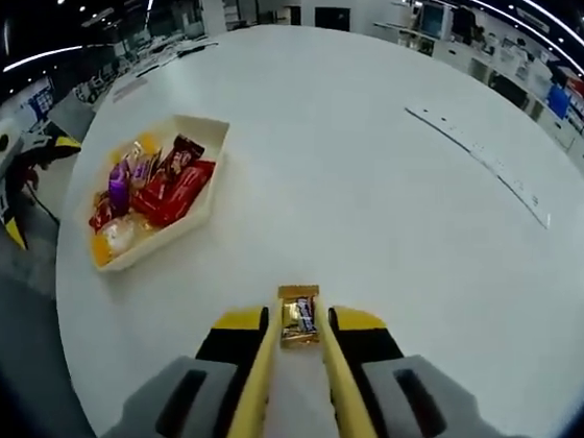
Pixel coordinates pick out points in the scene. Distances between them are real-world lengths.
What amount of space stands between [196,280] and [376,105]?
0.329 metres

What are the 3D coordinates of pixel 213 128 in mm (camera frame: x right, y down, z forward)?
(-92, -104, 229)

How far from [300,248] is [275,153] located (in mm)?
117

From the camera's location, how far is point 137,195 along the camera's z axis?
0.184 meters

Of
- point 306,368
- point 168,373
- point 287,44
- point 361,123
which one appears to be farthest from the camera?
point 287,44

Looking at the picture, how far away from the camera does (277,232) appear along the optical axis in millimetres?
178

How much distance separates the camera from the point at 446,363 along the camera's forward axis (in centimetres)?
10.3

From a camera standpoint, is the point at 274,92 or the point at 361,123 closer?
the point at 361,123

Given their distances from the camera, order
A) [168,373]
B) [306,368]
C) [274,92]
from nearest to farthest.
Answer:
[168,373], [306,368], [274,92]

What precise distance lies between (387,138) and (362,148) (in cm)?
4.5

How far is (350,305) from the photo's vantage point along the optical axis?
141 mm

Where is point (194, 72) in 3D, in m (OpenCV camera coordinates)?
(-0.290, -0.422, 0.490)

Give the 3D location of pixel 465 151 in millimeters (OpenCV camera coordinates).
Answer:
(240, -92, 224)

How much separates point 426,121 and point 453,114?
0.319 ft

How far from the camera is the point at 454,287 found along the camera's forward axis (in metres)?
0.135

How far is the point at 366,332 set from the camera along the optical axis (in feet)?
0.259

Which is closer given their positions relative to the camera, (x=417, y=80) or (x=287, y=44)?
(x=417, y=80)

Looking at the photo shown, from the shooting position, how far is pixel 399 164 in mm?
213

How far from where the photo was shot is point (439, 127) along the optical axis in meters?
0.255

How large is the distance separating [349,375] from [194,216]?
0.468ft

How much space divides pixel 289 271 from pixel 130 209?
0.581 ft

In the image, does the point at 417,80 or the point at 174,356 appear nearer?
the point at 174,356

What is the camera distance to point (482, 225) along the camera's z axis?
6.33 inches
